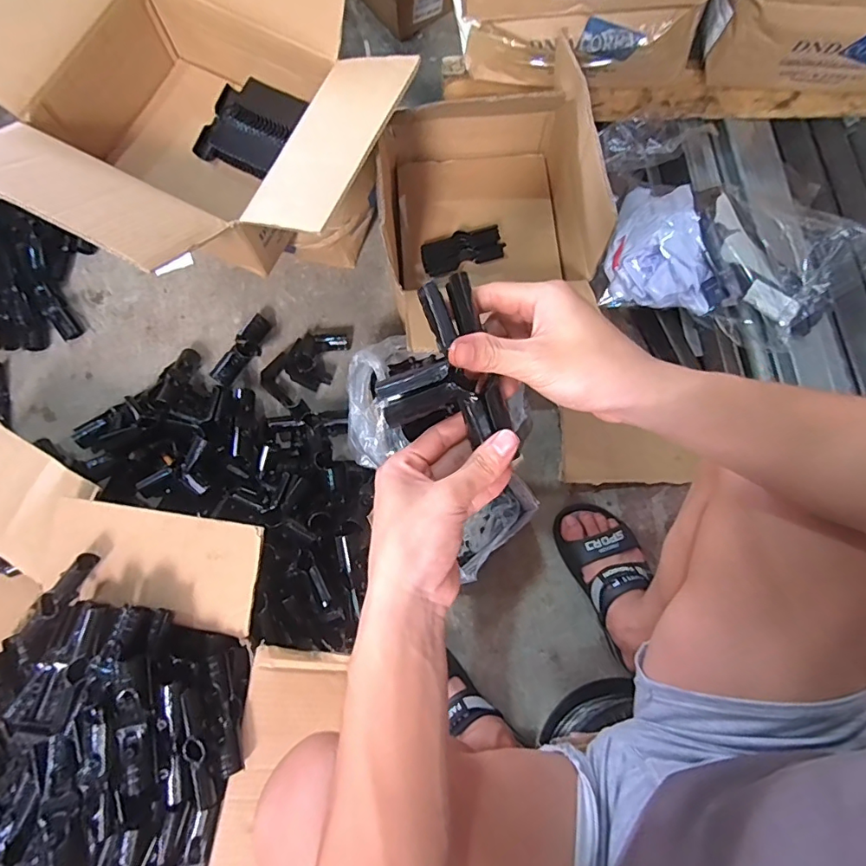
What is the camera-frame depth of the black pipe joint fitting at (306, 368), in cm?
82.0
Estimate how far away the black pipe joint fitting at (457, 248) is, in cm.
81.6
